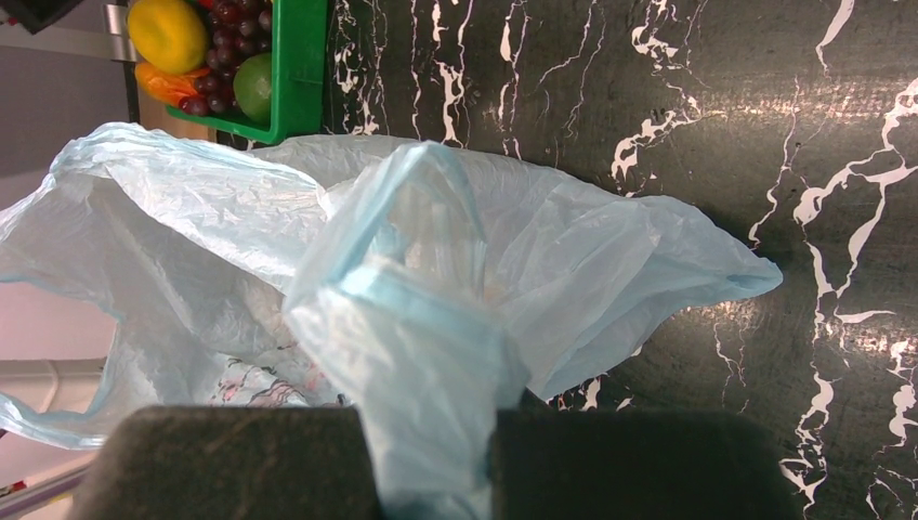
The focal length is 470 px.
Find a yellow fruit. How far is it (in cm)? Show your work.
Pixel: (167, 31)
Opposite edges: (130, 37), (207, 37)
Size in pixels = 207 - 130 = 77 px
Physical size ≈ 7.4 cm
Distance from the camera = focal length * physical size / size in pixels = 470 * 7.4 / 77 = 45.2 cm
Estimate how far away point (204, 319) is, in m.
0.334
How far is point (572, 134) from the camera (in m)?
0.331
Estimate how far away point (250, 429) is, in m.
0.033
